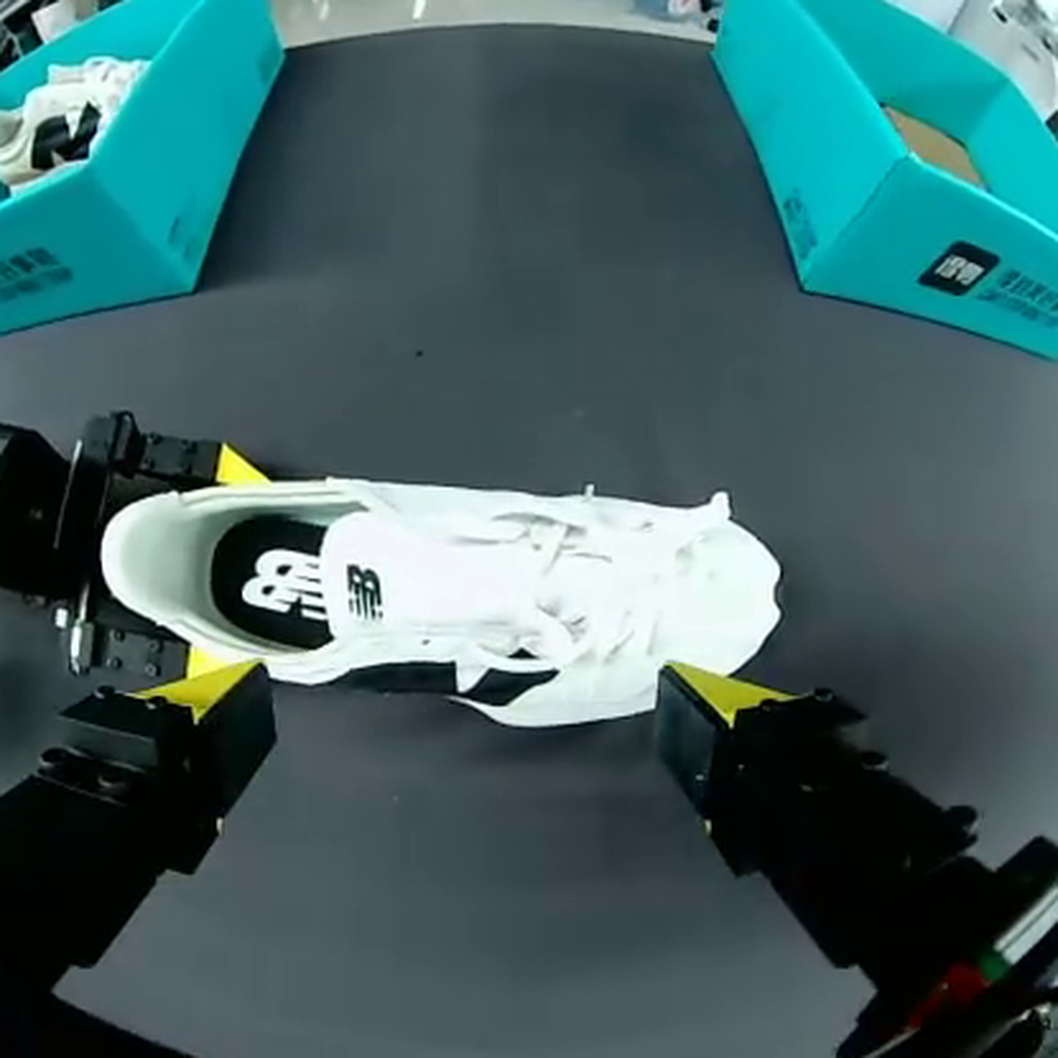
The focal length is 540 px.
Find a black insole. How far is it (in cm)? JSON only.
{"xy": [263, 567], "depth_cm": 23.8}
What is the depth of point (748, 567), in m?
0.21
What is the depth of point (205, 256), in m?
0.33
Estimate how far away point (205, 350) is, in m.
0.32
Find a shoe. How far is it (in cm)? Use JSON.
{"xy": [536, 610], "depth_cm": 18.6}
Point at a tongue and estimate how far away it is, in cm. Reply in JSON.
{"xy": [393, 574], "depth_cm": 18.6}
